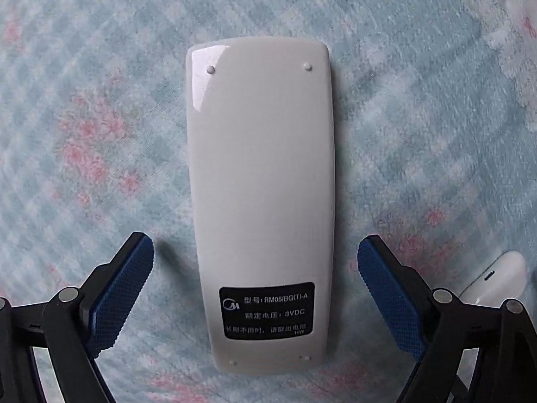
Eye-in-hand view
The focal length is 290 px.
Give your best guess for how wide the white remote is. 2.1 inches.
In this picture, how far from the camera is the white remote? 3.9 inches.
